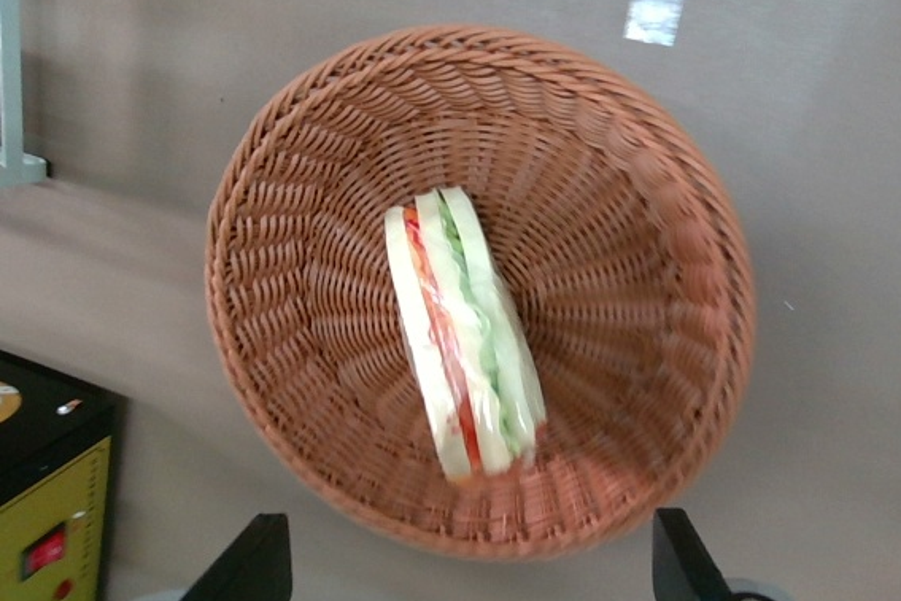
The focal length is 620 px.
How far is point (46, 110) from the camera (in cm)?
38.9
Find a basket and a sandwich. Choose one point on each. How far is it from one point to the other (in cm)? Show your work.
Basket: at (636, 142), depth: about 29.3 cm
Sandwich: at (461, 341), depth: about 28.8 cm
Gap across the image: about 12.5 cm
Depth gap = 29.3 - 28.8 = 0.5 cm
Straight-line distance = sqrt(gap across the image^2 + depth gap^2) = sqrt(12.5^2 + 0.5^2) = 12.5 cm
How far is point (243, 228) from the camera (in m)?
0.34
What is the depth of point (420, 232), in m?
0.32
